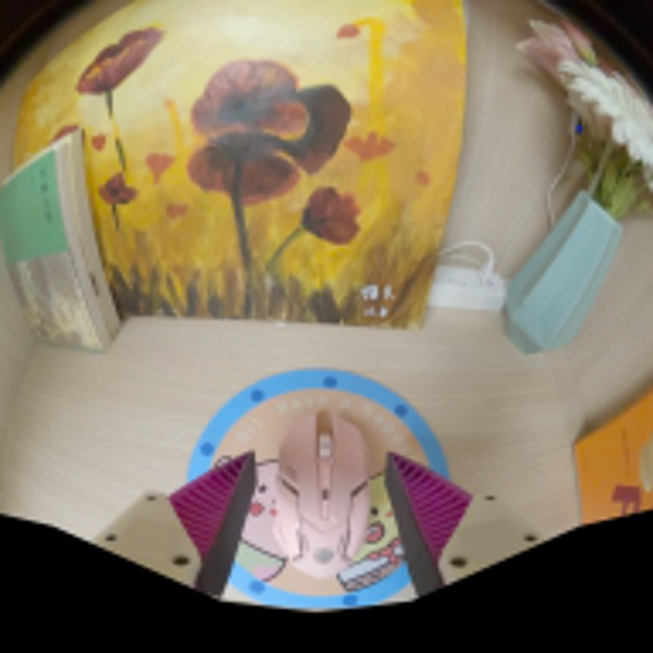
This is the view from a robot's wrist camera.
Which has the lower depth value, the surface at column 205, row 481 or the surface at column 399, row 130? Tell me briefly. Answer: Looks like the surface at column 205, row 481.
what is distance of the surface at column 181, row 280 to the camera
Tell me briefly. Answer: 263 mm, roughly.
Work out whether the surface at column 345, row 423 or the surface at column 365, row 518 is the more distant one. Answer in a sentence. Answer: It's the surface at column 345, row 423.
How far away does the surface at column 110, row 246 sit from the point where this was shot? Tell me briefly. Answer: Approximately 235 mm.
If you stretched a string from the surface at column 205, row 481 straight to the surface at column 365, row 518, how long would it be? Tell me briefly. Answer: approx 114 mm
how far is it the surface at column 205, row 226 to the surface at column 110, row 246
Answer in a sentence. Answer: They're about 116 mm apart.
Checking: how far is the surface at column 205, row 226 from my camera right now? Tell me briefly. Answer: Depth: 229 mm.
